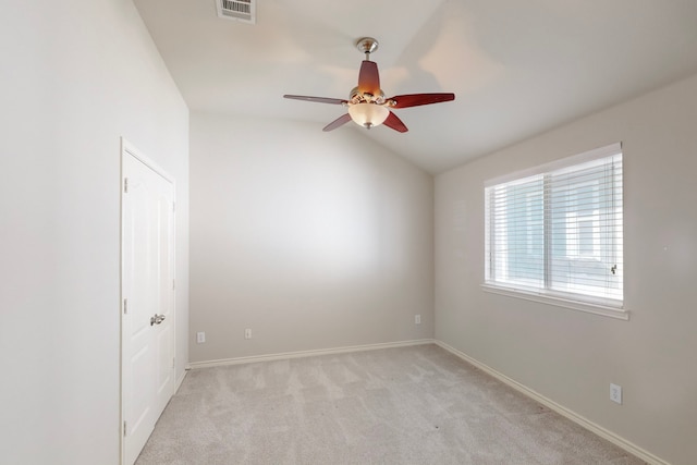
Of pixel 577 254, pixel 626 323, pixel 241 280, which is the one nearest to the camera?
pixel 626 323

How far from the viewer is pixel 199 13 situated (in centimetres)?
217

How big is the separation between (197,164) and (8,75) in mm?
2836

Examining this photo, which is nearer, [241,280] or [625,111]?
[625,111]

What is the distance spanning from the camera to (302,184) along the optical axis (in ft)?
13.6

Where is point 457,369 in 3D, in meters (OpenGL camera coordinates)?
(1.23, -1.55, -3.69)

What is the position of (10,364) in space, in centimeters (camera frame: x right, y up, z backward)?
(-109, -43, -106)

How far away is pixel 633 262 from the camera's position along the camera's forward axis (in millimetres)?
2246

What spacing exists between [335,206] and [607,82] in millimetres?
2904

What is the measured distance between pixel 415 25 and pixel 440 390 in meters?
3.13

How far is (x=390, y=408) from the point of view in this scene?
2.84 meters

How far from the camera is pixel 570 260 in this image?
277 cm

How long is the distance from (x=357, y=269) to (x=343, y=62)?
2514 mm

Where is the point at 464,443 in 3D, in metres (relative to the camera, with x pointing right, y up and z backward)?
(0.83, -1.52, -2.36)

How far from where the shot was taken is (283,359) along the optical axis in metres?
3.98

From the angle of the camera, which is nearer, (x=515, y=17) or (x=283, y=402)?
(x=515, y=17)

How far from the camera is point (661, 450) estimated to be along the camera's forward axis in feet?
6.75

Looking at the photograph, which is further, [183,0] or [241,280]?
[241,280]

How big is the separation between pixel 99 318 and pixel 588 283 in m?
3.32

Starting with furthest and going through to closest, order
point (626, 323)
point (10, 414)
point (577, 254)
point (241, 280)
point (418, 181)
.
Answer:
point (418, 181)
point (241, 280)
point (577, 254)
point (626, 323)
point (10, 414)

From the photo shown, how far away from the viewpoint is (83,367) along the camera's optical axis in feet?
4.98

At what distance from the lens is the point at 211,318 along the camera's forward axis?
3.81 meters

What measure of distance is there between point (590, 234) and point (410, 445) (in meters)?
2.13
